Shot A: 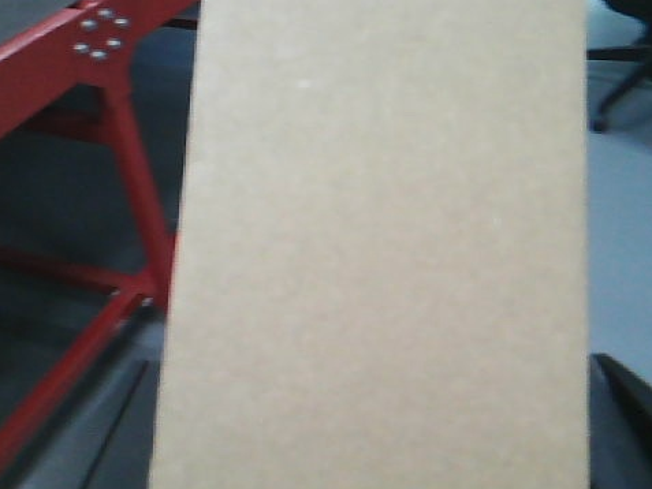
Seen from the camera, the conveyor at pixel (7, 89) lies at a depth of 95.1 centimetres.
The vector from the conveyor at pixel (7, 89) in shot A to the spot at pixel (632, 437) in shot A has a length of 101.6 centimetres.
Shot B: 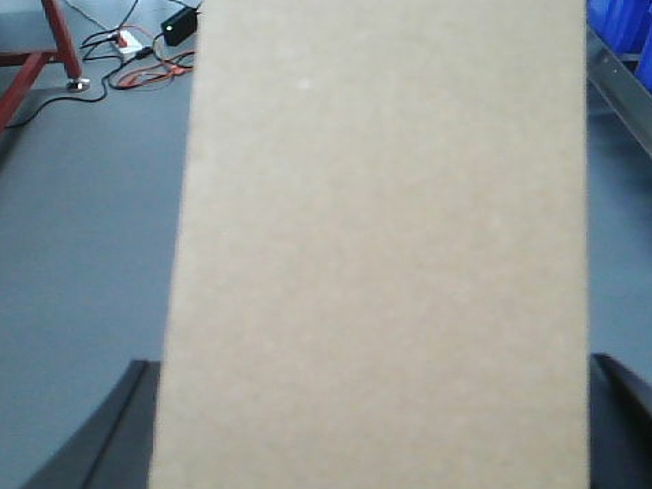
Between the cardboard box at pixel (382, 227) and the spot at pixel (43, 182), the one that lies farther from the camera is the spot at pixel (43, 182).
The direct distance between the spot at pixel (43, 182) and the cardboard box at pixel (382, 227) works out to 174.0 centimetres.
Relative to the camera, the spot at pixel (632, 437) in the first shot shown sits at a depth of 8.5 centimetres.
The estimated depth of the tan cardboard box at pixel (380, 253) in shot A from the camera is 8.4 centimetres.
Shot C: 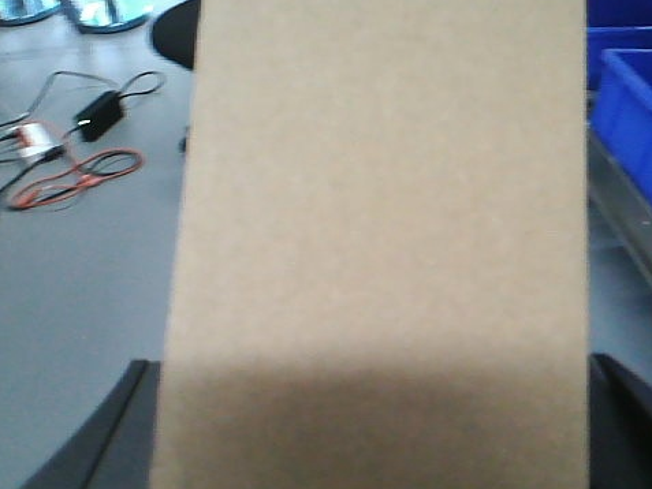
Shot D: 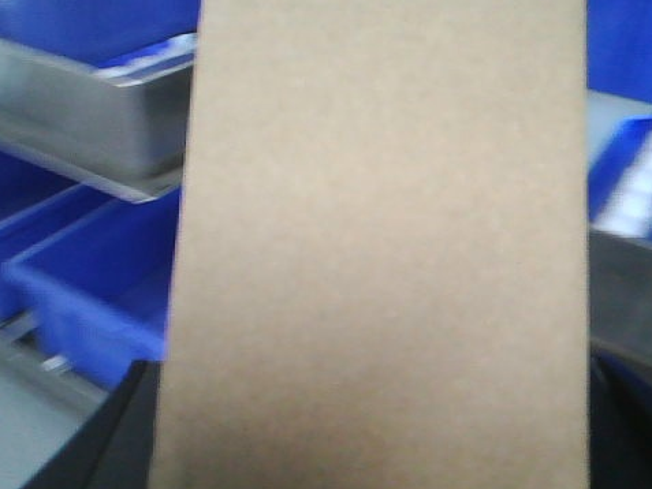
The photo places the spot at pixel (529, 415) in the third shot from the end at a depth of 7.7 centimetres.
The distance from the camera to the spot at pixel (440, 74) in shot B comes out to 8.1 centimetres.
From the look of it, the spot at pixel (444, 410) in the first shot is 8.1 centimetres from the camera.
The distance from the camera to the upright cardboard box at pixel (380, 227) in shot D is 8.1 centimetres.
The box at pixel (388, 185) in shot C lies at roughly 7.4 centimetres from the camera.
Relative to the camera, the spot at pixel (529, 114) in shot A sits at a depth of 8.6 centimetres.
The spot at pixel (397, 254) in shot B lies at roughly 7.9 centimetres from the camera.
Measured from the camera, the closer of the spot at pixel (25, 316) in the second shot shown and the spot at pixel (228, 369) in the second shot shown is the spot at pixel (228, 369) in the second shot shown.
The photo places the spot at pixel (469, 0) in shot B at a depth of 8.4 centimetres.
